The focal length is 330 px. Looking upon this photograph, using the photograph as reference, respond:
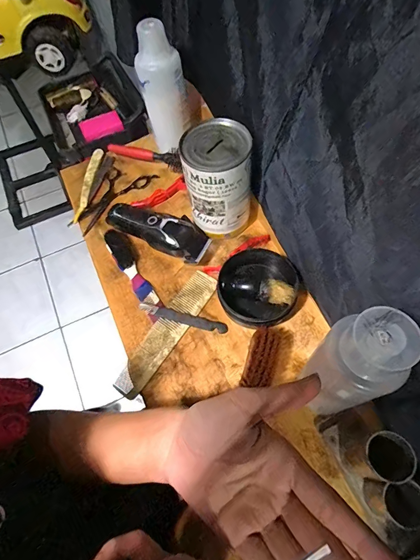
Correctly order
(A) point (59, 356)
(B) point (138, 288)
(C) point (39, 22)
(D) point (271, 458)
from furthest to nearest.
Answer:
1. (A) point (59, 356)
2. (C) point (39, 22)
3. (B) point (138, 288)
4. (D) point (271, 458)

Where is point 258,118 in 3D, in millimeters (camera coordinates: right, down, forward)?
(53, -179, 369)

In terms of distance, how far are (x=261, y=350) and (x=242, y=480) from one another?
167 millimetres

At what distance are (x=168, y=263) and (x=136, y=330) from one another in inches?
4.30

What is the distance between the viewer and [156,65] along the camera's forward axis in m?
0.451

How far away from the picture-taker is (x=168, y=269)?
0.480 metres

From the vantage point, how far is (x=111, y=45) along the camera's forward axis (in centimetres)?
110.9

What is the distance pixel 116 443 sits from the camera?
0.277 m

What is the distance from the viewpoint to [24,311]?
1558mm

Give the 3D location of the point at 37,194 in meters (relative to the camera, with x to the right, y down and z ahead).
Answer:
(-0.943, -0.465, 1.825)

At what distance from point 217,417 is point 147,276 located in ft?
0.904

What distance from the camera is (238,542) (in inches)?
8.36

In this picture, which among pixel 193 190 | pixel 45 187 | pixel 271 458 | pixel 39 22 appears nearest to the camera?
pixel 271 458

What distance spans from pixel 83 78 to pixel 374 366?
1.330m

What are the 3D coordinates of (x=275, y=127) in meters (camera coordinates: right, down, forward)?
(0.069, -0.161, 0.353)

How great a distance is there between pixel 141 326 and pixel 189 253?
119mm

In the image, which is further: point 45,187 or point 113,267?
point 45,187

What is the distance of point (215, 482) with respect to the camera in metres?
0.236

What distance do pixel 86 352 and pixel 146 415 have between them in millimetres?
1384

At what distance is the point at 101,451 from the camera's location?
10.94 inches

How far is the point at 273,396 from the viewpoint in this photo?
9.25 inches

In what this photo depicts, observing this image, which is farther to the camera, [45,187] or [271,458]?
[45,187]
